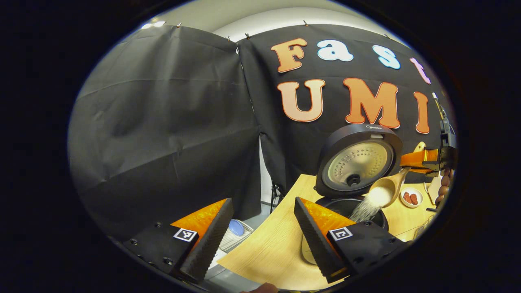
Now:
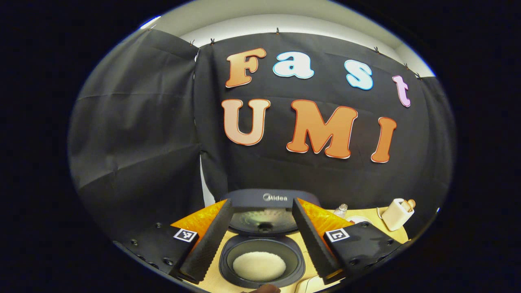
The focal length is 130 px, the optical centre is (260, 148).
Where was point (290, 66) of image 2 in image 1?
[332, 52]
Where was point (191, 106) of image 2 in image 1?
[247, 92]
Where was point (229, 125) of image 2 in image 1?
[288, 106]
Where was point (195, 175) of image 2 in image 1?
[255, 157]
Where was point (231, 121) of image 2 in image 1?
[289, 101]
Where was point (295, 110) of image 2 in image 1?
[347, 86]
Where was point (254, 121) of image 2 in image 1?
[312, 99]
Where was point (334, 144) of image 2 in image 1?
[385, 115]
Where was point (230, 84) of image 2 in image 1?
[282, 70]
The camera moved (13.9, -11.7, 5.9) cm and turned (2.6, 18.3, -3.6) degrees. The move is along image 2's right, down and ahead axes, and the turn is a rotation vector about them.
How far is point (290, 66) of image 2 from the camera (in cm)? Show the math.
Match in image 1: (332, 52)
Lens distortion: too large to triangulate
Depth by eye: about 58.1 cm
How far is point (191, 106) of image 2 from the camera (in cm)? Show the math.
Match in image 1: (247, 92)
Lens distortion: too large to triangulate
Depth by eye: about 80.2 cm
